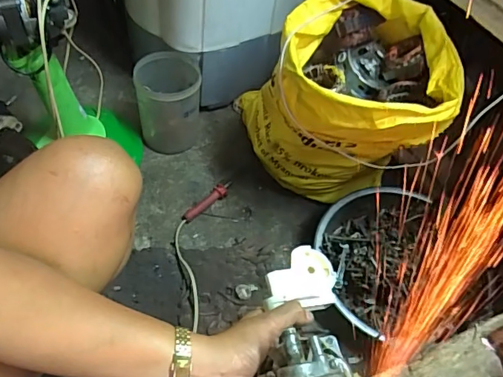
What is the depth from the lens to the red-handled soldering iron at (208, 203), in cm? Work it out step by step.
Opposite edges: (184, 221), (230, 182)
Real size across the view ~ 12.5 cm
Size in the image = sqrt((230 - 184)**2 + (221 - 182)**2) = 60 px
Focal length ~ 460 px
Depth = focal length * real size / size in the image = 460 * 12.5 / 60 = 95.8 cm
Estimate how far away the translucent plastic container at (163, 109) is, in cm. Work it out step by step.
Opposite edges: (161, 51), (179, 153)
Real size across the view ~ 22.5 cm
Size in the image = sqrt((179 - 161)**2 + (153 - 51)**2) = 104 px
Depth = focal length * real size / size in the image = 460 * 22.5 / 104 = 99.5 cm
